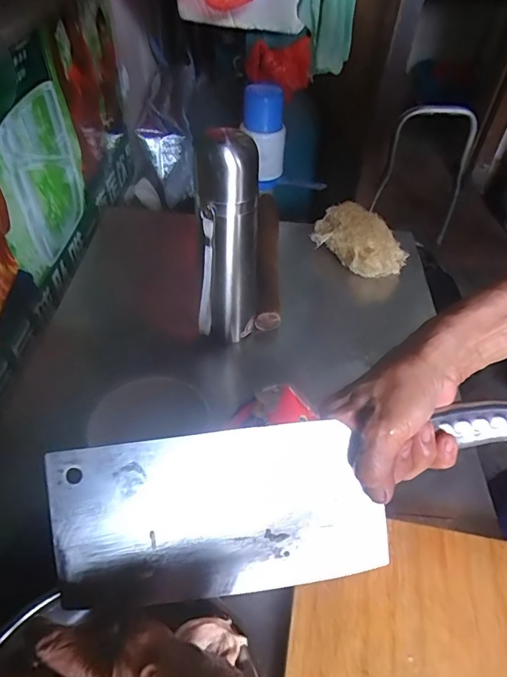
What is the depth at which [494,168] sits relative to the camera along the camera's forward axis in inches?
72.13

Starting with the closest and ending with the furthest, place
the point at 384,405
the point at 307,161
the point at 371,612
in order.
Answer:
1. the point at 384,405
2. the point at 371,612
3. the point at 307,161

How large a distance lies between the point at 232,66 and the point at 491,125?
1.205 metres

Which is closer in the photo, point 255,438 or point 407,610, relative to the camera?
point 255,438

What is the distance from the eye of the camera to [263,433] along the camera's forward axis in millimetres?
298

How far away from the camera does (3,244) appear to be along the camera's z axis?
0.552 m

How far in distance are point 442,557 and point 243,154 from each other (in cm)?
39.5

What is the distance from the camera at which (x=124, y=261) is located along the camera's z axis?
0.661 metres

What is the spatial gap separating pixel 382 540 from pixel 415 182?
6.034ft

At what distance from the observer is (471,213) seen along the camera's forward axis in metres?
1.891

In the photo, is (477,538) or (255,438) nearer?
(255,438)

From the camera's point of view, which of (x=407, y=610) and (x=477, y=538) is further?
(x=477, y=538)

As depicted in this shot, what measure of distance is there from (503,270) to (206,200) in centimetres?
159.1

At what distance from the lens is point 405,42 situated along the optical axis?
2.781ft

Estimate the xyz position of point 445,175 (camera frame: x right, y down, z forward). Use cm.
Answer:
(80.1, -67.9, 186.6)

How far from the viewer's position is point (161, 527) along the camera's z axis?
0.958 ft

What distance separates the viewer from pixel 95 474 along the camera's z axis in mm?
287

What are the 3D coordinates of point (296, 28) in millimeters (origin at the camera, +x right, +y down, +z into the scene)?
(83, -593, 862)

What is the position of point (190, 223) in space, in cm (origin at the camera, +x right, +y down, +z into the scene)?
(-9.9, -18.2, 71.3)

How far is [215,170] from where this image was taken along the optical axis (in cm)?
41.5

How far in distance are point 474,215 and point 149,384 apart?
1.806 meters

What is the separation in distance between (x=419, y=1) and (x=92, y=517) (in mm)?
959

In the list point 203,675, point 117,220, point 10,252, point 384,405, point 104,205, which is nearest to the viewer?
point 203,675
